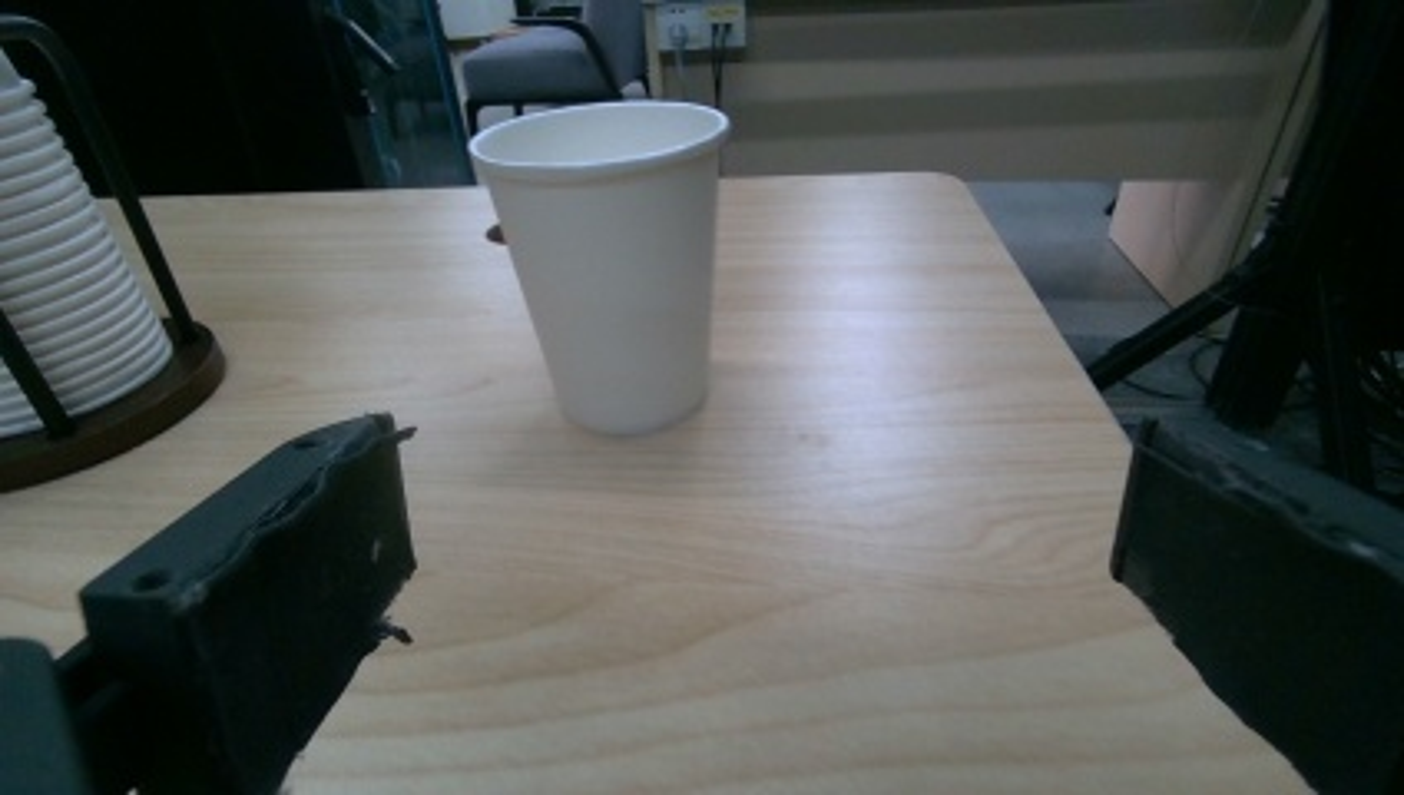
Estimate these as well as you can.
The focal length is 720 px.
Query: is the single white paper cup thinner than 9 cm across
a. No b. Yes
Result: b.
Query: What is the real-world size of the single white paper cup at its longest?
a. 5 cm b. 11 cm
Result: b.
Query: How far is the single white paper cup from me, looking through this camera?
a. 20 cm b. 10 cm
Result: a.
